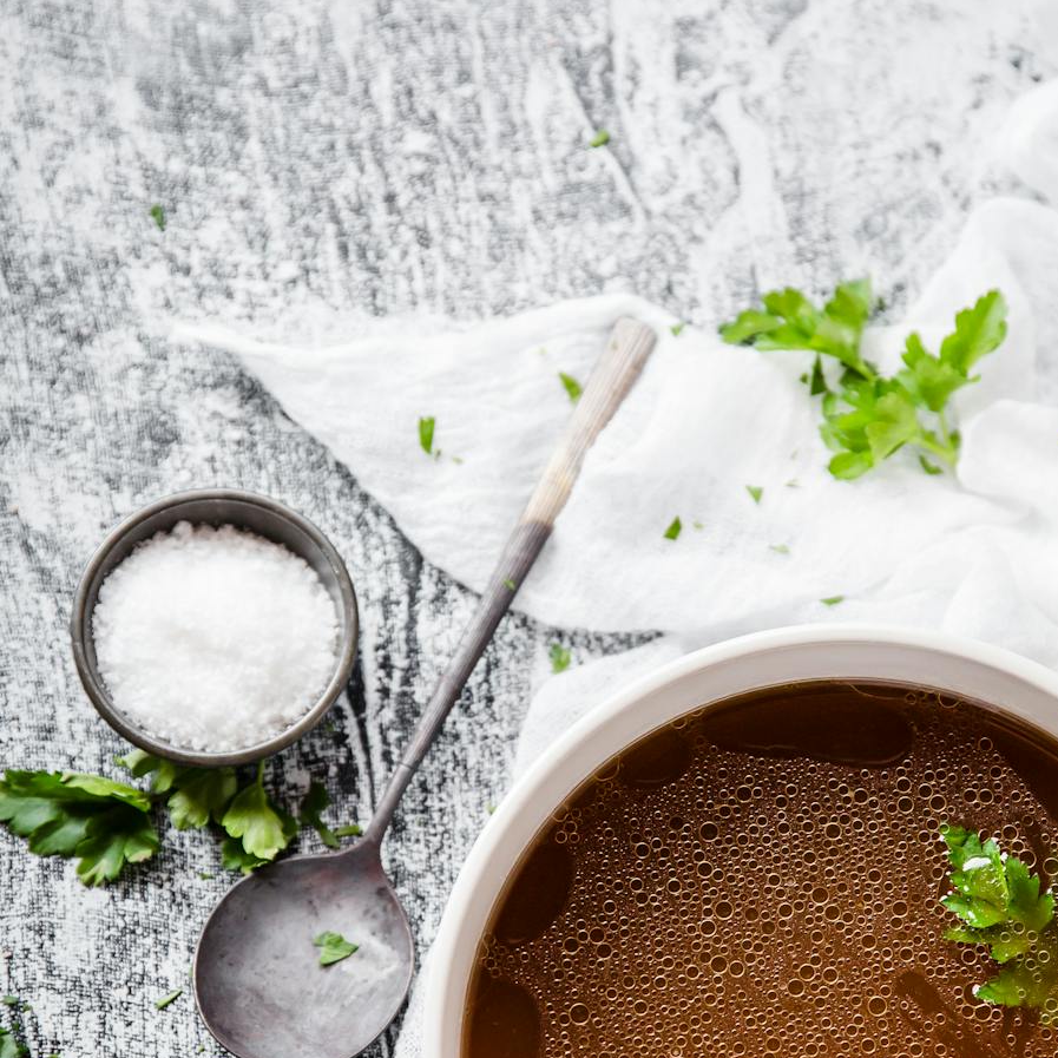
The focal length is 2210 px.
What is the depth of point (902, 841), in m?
0.47
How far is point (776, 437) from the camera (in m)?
0.55
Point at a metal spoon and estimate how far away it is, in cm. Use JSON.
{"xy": [353, 886], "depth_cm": 53.9}
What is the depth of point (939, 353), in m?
0.54
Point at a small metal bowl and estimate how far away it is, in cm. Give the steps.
Position in the image: (249, 523)
Edge pixels: (81, 679), (327, 540)
Size in pixels = √((327 − 81)² + (679 − 540)²) = 283 px
Actual size ≈ 6.9 cm
Depth = focal length × actual size ÷ size in pixels = 2210 × 6.9 ÷ 283 = 53.9 cm
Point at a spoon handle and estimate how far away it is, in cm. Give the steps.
Position in the image: (525, 544)
Edge pixels: (368, 846), (639, 323)
Size in pixels = √((639 − 368)² + (846 − 323)²) = 589 px
Actual size ≈ 14.6 cm
Depth = focal length × actual size ÷ size in pixels = 2210 × 14.6 ÷ 589 = 54.8 cm
